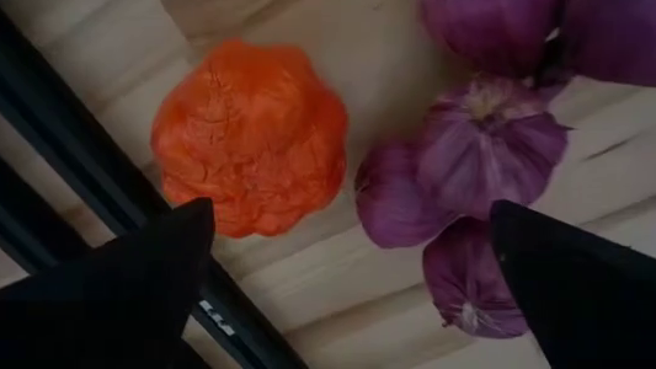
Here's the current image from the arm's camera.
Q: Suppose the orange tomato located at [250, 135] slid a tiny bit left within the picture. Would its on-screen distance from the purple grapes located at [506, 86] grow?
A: yes
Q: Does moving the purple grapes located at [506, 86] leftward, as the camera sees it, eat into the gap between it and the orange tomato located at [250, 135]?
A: yes
